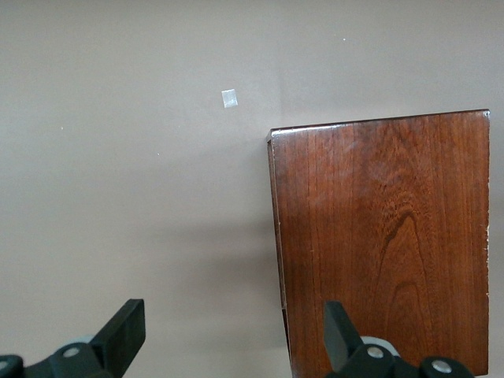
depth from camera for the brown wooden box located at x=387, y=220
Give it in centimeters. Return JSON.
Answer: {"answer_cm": 36.5}
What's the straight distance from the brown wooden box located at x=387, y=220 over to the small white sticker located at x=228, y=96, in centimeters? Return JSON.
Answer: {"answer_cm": 34.3}
